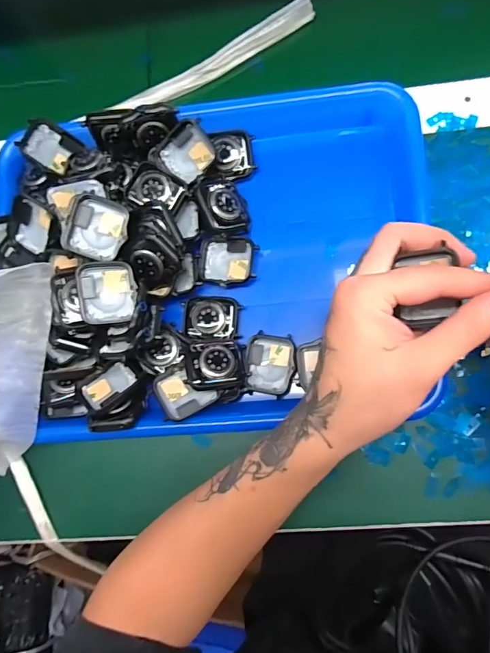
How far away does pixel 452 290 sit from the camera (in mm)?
204

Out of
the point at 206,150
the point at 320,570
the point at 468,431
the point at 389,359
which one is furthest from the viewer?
the point at 320,570

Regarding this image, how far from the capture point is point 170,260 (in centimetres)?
30.9

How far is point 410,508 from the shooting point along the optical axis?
292 mm

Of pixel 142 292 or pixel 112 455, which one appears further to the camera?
pixel 112 455

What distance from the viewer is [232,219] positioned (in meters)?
0.33

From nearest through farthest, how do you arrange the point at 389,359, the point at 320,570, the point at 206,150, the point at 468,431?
the point at 389,359 → the point at 468,431 → the point at 206,150 → the point at 320,570

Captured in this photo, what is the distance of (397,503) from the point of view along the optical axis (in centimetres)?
29.5

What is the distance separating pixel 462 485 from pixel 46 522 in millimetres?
320

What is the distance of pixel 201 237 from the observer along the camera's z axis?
334 mm

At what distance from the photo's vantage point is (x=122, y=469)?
0.42 metres

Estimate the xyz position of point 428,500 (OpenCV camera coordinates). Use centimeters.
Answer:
(13.5, 12.8, 29.0)

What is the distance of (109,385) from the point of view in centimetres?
31.8

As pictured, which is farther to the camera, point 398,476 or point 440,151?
point 440,151

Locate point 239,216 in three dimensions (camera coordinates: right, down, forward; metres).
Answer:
(-0.004, -0.084, 0.328)

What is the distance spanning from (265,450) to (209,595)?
0.381 ft

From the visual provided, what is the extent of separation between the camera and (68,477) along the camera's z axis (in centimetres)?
37.1

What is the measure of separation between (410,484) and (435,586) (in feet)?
0.33

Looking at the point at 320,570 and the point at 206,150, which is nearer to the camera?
the point at 206,150

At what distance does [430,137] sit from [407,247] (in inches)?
6.05

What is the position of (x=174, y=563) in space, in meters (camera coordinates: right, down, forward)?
(-0.044, 0.146, 0.252)

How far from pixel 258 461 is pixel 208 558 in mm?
75

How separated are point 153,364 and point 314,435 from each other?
0.486ft
